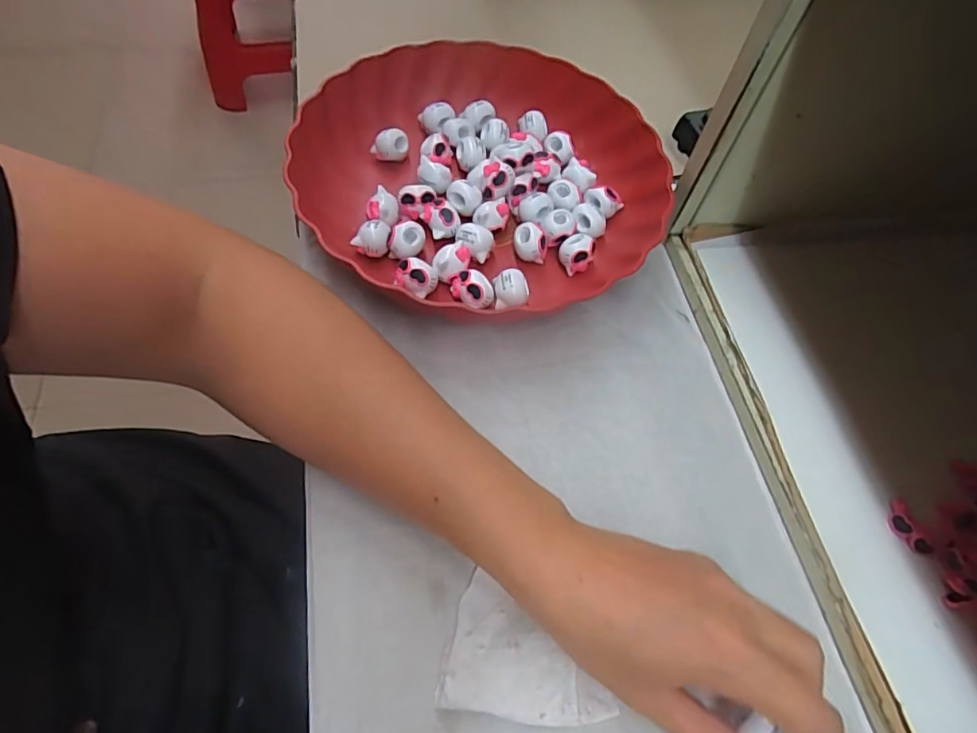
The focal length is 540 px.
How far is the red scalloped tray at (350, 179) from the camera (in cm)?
37.1
